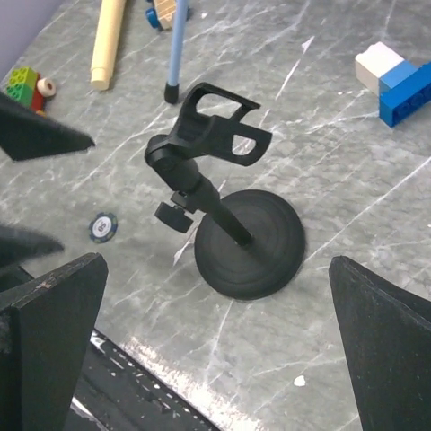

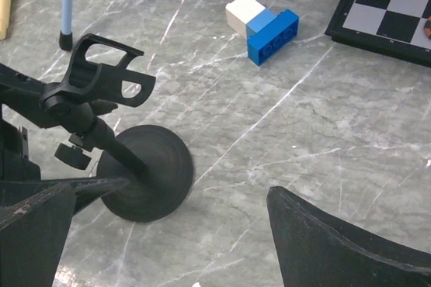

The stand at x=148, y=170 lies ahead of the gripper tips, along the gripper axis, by 0.147 meters.
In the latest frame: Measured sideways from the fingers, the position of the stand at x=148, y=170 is 0.031 meters to the left.
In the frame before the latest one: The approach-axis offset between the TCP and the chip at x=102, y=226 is 0.211 meters.
